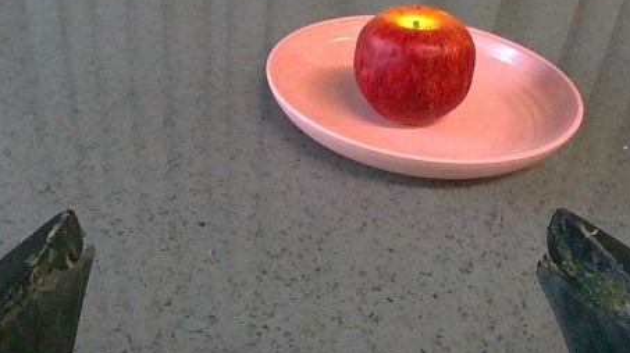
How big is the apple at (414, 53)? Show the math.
Physical size: about 7.4 cm
Endpoints: (414, 4), (414, 125)
Size in the image = 125 - 4 = 121 px
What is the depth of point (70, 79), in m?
0.41
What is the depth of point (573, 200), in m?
0.29
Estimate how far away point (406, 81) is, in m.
0.31
